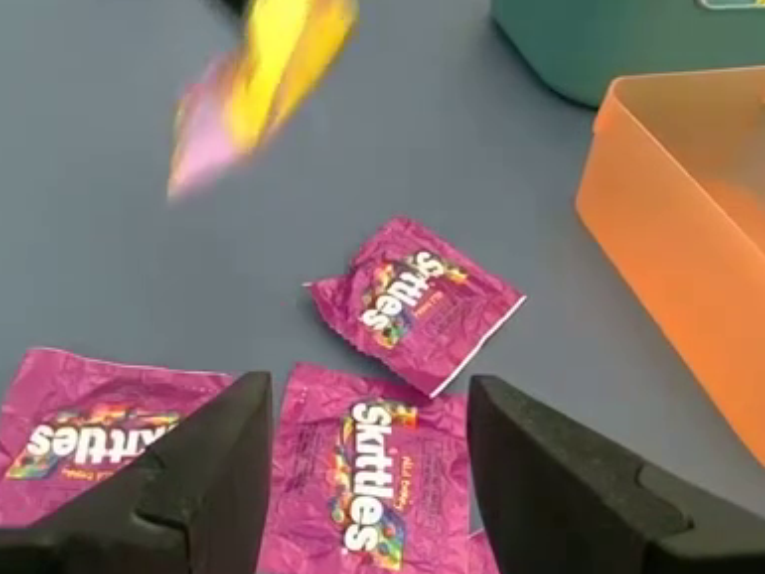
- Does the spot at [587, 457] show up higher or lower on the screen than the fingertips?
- Lower.
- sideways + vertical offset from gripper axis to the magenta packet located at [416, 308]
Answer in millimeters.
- 31 mm to the right, then 50 mm down.
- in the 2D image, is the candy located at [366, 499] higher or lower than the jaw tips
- Lower.
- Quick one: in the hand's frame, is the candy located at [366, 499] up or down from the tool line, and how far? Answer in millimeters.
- 91 mm down.
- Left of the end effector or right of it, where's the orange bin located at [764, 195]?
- Right.
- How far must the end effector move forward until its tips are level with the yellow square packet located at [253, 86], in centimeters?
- 8.1 cm.
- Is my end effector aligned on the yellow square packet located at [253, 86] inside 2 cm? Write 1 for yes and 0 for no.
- 0
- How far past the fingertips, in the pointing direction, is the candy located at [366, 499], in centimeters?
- 8.6 cm.
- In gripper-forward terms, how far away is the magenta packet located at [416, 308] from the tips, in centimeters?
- 15.7 cm.
